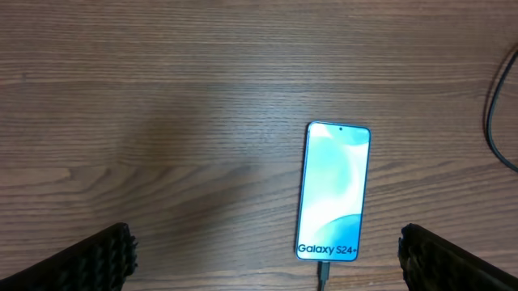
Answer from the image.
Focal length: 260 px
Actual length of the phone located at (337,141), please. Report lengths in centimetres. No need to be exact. 16 cm
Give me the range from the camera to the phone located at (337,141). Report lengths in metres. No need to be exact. 0.30 m
